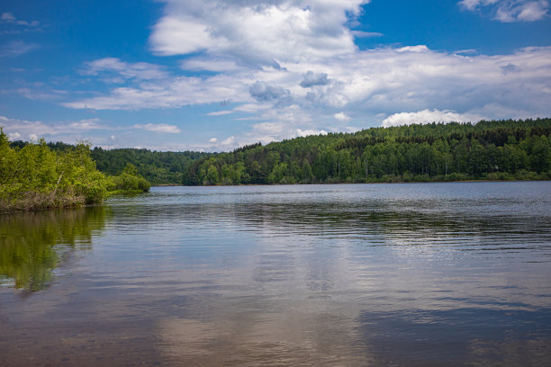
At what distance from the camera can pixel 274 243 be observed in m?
23.4

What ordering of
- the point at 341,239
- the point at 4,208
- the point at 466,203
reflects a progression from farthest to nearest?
the point at 466,203, the point at 4,208, the point at 341,239

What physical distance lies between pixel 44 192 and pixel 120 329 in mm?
49271

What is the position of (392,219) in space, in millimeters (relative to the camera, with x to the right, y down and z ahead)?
(10243, 3100, 36562)

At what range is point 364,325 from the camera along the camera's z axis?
9.80 m

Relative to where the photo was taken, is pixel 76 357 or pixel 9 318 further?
pixel 9 318

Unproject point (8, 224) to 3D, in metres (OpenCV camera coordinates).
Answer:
(-22.22, 3.41, 34.91)

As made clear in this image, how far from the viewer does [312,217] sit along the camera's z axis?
39719mm

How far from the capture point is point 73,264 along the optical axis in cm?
1741

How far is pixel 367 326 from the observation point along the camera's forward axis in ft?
31.7

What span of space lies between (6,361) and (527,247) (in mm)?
21505

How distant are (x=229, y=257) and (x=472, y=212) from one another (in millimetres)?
30922

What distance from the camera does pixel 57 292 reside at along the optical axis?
12.7 metres

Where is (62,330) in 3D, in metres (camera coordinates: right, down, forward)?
(-4.81, 3.32, 9.47)

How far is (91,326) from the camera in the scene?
9.78m

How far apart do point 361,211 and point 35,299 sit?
120 ft

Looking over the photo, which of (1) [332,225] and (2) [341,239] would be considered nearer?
(2) [341,239]

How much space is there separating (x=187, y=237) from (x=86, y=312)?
15324mm

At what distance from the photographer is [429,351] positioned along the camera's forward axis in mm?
8312

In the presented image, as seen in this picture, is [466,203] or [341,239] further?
[466,203]

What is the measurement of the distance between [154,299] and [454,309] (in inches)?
325

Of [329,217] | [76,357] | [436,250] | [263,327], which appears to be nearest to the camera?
[76,357]

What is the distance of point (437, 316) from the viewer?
10.4 meters
